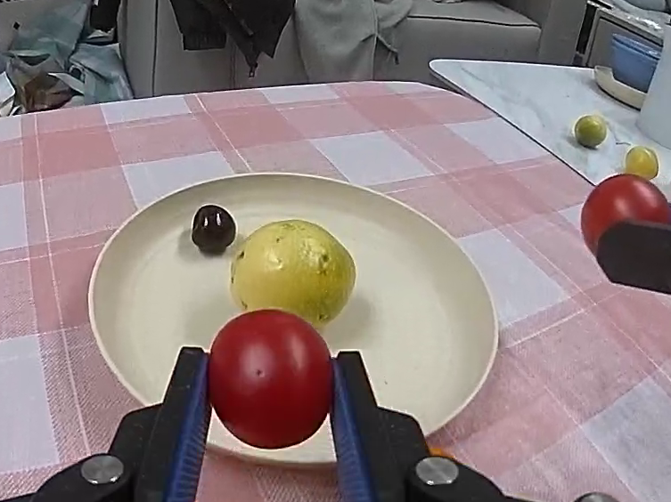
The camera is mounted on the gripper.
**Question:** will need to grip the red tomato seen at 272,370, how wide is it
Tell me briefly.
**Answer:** Approximately 1.0 inches.

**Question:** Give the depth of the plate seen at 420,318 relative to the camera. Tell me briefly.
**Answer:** The plate seen at 420,318 sits about 11.0 inches away.

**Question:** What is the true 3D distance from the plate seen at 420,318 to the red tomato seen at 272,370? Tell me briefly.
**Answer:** Roughly 7.4 inches in a straight line.

